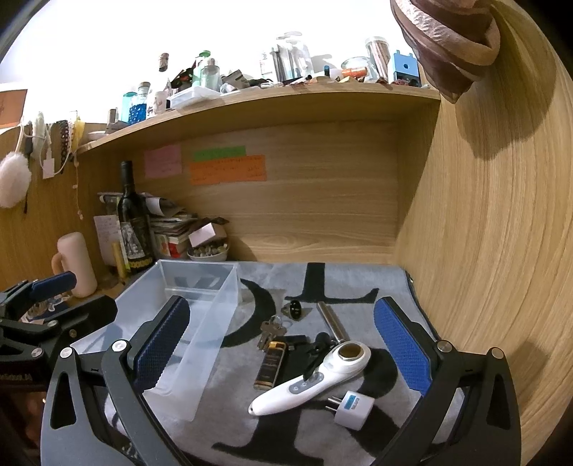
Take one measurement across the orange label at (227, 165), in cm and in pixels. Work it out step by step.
Real size: about 6.2 cm
Edges: (227, 157), (228, 182)
Size in pixels = sqrt((228 - 227)^2 + (182 - 157)^2) = 25 px
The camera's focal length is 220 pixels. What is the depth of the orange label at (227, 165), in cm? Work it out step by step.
Distance = focal length * real size / size in pixels = 220 * 6.2 / 25 = 54.6 cm
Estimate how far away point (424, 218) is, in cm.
32.1
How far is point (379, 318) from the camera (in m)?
0.098
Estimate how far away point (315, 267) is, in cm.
48.8
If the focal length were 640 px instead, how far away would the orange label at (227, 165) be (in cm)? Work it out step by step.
Distance = focal length * real size / size in pixels = 640 * 6.2 / 25 = 158.7 cm
